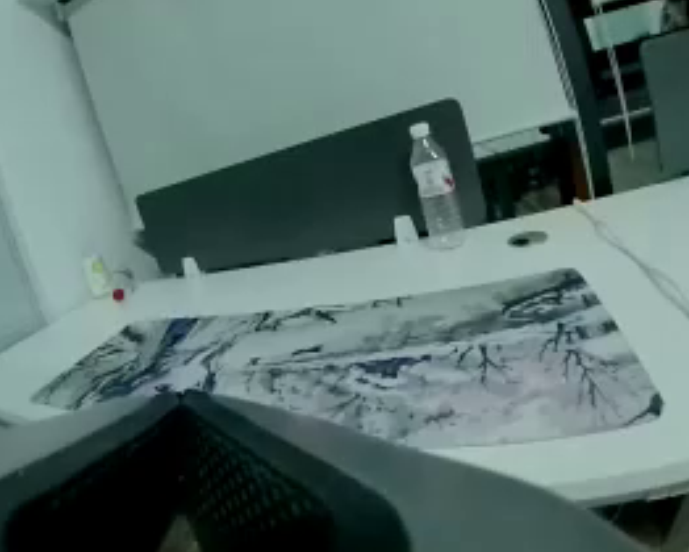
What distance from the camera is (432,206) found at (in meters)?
0.74

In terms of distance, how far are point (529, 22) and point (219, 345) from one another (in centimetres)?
92.9

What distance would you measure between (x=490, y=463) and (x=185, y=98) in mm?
1053

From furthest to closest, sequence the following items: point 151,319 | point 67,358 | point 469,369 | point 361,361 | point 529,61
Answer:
point 529,61 → point 151,319 → point 67,358 → point 361,361 → point 469,369

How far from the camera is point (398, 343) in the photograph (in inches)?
20.83

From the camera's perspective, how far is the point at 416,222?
0.84m

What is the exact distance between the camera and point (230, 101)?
958 mm

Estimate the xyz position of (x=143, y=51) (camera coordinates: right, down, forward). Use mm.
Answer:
(-544, -648, 921)

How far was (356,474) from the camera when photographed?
83mm

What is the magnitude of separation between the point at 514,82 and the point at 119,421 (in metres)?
1.01

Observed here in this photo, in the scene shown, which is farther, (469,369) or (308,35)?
(308,35)

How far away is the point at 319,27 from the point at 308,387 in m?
0.81

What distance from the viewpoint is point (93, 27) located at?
35.44 inches

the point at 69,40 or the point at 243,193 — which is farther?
the point at 69,40

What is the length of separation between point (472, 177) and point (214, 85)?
67.9cm

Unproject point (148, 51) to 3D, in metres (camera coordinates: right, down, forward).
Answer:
(-0.525, -0.644, 0.920)

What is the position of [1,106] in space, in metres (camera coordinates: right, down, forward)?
(-0.888, -0.436, 0.721)

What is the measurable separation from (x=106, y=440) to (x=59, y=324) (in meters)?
1.00

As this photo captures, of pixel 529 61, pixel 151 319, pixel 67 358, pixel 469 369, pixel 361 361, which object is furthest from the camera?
pixel 529 61

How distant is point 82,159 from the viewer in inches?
39.78

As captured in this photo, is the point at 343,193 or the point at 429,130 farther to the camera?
the point at 343,193

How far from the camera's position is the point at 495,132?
91.8 cm

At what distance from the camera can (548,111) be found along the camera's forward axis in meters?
0.89
